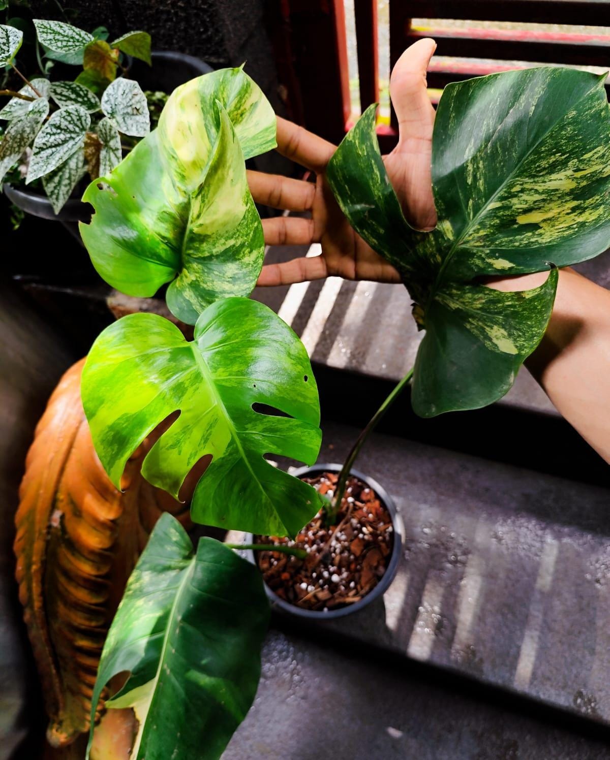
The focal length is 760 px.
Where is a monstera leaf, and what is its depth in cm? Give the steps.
Pixel: (185, 198)
Edges: (149, 294), (238, 68)
Apparent span = √((238 - 149)² + (294 - 68)²) = 243 px
Real span ≈ 13.4 cm
Depth = focal length × real span / apparent span = 760 × 13.4 / 243 = 41.9 cm
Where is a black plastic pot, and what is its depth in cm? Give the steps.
Pixel: (147, 79)
Edges: (39, 217), (185, 55)
Apparent span = √((185 - 39)² + (217 - 55)²) = 218 px
Real span ≈ 18.8 cm
Depth = focal length × real span / apparent span = 760 × 18.8 / 218 = 65.5 cm
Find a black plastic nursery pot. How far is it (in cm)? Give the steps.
Pixel: (390, 565)
Edges: (309, 619), (378, 484)
Apparent span = √((378 - 309)² + (619 - 484)²) = 152 px
Real span ≈ 12.6 cm
Depth = focal length × real span / apparent span = 760 × 12.6 / 152 = 63.0 cm
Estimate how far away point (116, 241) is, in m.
0.42
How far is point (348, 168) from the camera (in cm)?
43.7
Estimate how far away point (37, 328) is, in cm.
76.3
